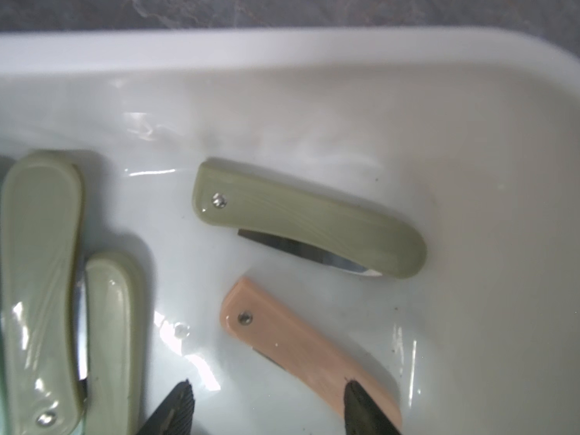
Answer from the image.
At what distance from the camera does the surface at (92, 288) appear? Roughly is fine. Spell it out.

Nine centimetres

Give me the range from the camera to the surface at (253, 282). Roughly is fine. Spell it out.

Eleven centimetres

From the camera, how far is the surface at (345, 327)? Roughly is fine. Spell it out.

Thirteen centimetres

